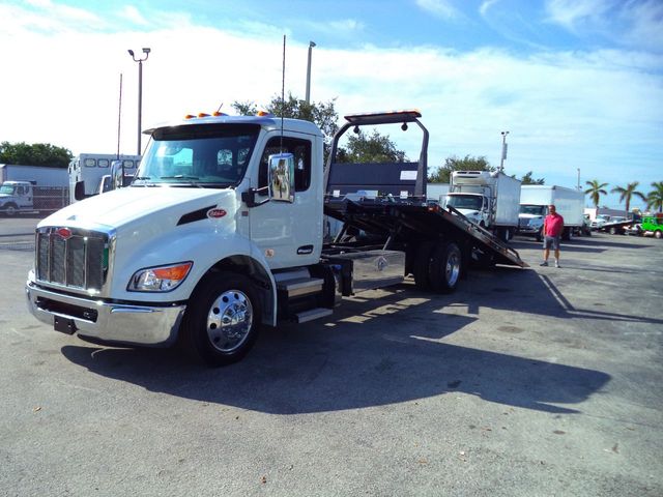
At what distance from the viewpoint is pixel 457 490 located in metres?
3.21

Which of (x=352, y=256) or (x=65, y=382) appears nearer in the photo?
(x=65, y=382)

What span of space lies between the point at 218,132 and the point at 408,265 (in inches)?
209

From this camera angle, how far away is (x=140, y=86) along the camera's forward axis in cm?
1489

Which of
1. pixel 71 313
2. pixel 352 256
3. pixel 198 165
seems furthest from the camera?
pixel 352 256

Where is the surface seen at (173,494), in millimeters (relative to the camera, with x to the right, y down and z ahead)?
(-934, 1455, 3076)

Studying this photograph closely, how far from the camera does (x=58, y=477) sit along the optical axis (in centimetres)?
322

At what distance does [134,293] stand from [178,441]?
57.4 inches

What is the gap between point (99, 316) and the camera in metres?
4.57

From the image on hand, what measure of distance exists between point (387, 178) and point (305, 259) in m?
3.81

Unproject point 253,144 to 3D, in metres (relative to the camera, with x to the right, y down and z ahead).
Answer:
(-0.86, -1.15, 5.73)

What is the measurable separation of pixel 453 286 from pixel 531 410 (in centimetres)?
583

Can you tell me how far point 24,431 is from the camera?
3803mm

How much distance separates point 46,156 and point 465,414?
64.2 metres

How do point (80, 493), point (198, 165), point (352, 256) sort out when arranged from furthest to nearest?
point (352, 256)
point (198, 165)
point (80, 493)

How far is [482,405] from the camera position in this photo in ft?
14.9

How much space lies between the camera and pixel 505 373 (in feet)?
17.8

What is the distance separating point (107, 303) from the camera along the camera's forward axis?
4.56 metres

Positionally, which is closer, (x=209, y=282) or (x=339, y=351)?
(x=209, y=282)

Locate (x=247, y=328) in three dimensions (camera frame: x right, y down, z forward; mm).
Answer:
(-875, 832, 5391)

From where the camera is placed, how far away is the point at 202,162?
5.80 metres

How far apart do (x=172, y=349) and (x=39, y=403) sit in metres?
1.63

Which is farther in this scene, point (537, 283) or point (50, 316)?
point (537, 283)
